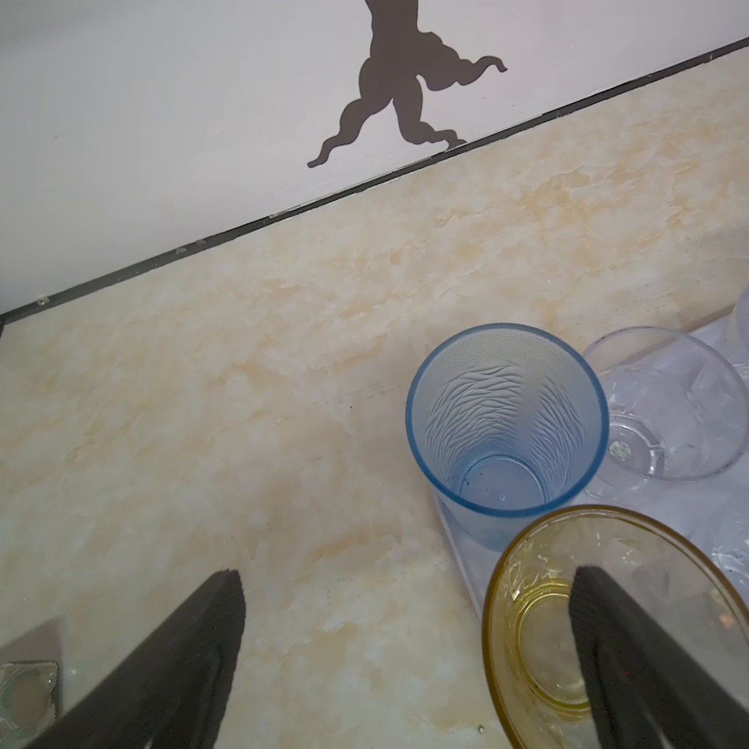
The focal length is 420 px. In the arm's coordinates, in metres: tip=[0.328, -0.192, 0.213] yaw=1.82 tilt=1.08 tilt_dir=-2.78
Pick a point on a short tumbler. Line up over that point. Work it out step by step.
Short tumbler: at (505, 399)
Where the gripper would land: (466, 638)
Error right in the picture ≈ 0.039 m
Error up in the picture ≈ 0.108 m
Picture right, in the arm's axes = (cos(yaw), sin(yaw)) = (cos(1.82), sin(1.82)) = (-0.247, 0.969)
Picture up, in the arm's axes = (-sin(yaw), cos(yaw)) = (-0.969, -0.247)
Move = error right × picture right + error up × picture up = 0.039 × (-0.247, 0.969) + 0.108 × (-0.969, -0.247) = (-0.114, 0.011) m
Goal = tip + move = (0.328, -0.192) + (-0.114, 0.011) = (0.214, -0.181) m
Distance to move = √((-0.114)² + 0.011²) = 0.115 m
Lined up before the move (within 0.02 m)? 0.115 ≥ 0.02, so no
